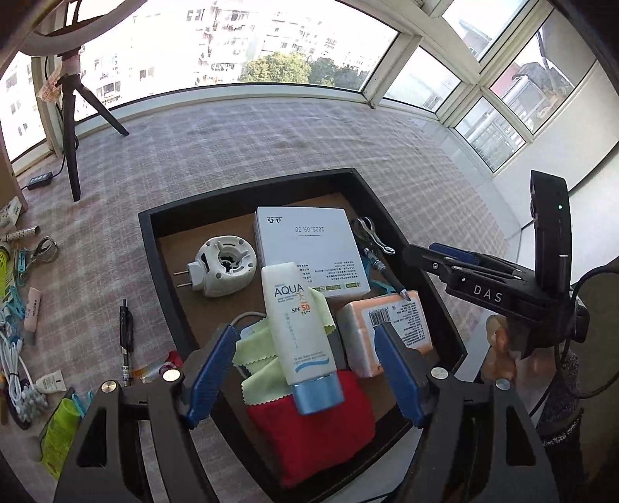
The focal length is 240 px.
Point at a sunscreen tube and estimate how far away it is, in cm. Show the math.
Pixel: (298, 329)
Endpoints: (274, 344), (325, 329)
Apparent size = sqrt((325 - 274)**2 + (344 - 329)**2) = 53 px
Real size ~ 4.6 cm
Depth = focal length * real size / apparent size = 240 * 4.6 / 53 = 20.8 cm
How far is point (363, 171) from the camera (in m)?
0.45
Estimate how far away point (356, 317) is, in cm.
24.2
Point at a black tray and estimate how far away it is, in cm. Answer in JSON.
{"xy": [149, 240], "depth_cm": 20.0}
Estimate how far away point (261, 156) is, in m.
0.37
